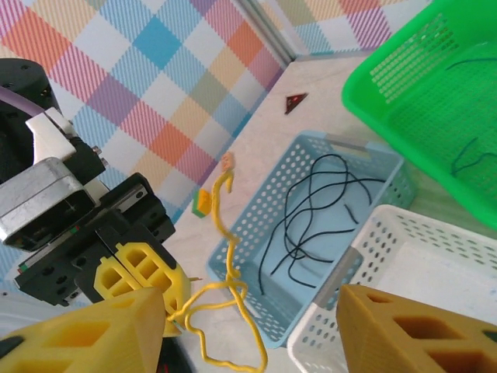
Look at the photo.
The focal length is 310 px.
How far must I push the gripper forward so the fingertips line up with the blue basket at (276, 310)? 269 mm
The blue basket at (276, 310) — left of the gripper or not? no
